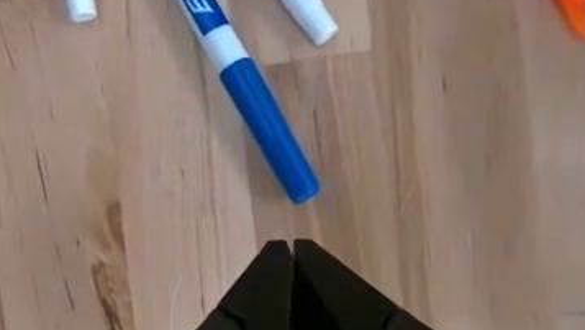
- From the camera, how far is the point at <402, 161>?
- 169 mm.
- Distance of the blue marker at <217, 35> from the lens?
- 161 mm.
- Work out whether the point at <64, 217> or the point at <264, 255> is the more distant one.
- The point at <64, 217>.
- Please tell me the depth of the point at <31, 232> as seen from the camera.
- 175 mm.
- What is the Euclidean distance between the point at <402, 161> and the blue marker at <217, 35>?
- 69 mm.
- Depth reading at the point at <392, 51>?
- 170 mm.
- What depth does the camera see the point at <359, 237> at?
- 170 mm.
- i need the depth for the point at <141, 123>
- 173 mm.
